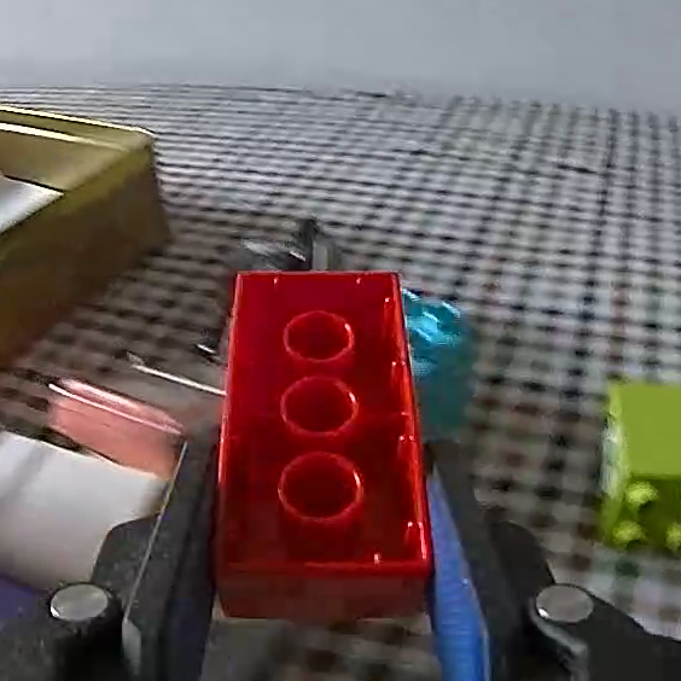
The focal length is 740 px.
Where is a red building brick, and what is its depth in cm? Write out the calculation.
Pixel: (319, 442)
Edges: (219, 446), (424, 446)
Span in pixels = 424 - 219 = 205 px
Real span ≈ 3.2 cm
Distance = focal length · real span / span in pixels = 740 · 3.2 / 205 = 11.6 cm
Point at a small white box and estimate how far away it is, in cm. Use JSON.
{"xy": [41, 502], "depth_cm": 15.5}
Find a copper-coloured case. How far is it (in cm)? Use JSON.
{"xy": [114, 424], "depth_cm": 17.5}
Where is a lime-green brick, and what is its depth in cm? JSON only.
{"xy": [663, 460], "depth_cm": 17.3}
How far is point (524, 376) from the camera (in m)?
0.25
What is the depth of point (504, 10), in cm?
47.6
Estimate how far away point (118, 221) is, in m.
0.32
